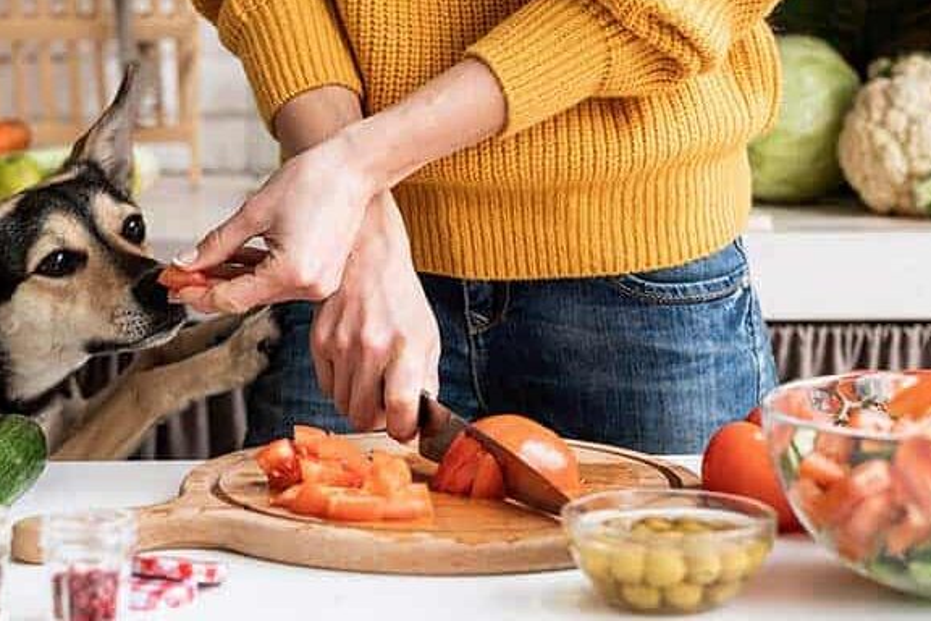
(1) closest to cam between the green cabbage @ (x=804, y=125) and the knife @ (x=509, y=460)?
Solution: The knife.
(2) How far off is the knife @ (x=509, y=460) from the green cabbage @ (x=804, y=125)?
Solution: ~1.276 m.
